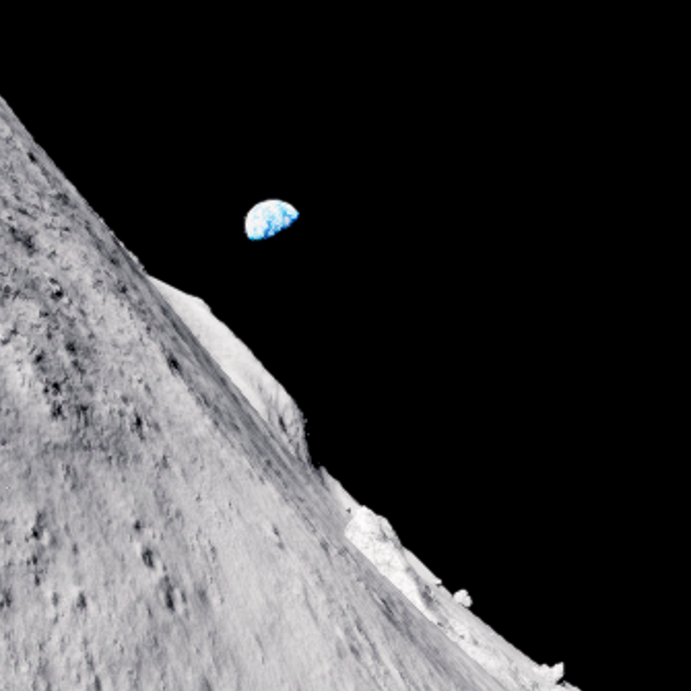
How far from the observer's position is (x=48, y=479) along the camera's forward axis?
13.9 m

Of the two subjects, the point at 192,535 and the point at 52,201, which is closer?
the point at 192,535

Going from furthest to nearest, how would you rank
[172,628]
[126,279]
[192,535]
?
1. [126,279]
2. [192,535]
3. [172,628]

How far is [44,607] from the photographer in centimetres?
1080

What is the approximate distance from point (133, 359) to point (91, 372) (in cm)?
769

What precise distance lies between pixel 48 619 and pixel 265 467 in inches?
1199

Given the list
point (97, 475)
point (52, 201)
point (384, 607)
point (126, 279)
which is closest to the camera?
point (97, 475)

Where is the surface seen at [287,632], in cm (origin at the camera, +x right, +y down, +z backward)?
(-188, 834, -1976)

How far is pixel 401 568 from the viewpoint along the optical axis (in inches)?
2738

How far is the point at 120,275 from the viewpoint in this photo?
55.4 metres

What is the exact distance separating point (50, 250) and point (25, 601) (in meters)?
25.0

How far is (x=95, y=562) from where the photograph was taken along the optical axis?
522 inches

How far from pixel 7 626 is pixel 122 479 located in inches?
310

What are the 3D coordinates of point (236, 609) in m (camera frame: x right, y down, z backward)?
(-3.07, 7.00, -17.74)

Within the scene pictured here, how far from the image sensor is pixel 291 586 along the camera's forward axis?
23551 millimetres

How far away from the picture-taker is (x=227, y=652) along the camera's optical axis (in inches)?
611

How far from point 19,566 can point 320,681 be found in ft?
35.7

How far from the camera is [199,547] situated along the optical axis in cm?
1874

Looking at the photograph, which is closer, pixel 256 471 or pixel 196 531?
pixel 196 531

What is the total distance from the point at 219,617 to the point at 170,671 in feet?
12.0

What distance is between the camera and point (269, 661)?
1713 cm

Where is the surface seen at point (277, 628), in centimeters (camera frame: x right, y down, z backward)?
(-214, 806, -1932)

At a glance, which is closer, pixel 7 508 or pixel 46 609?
pixel 46 609
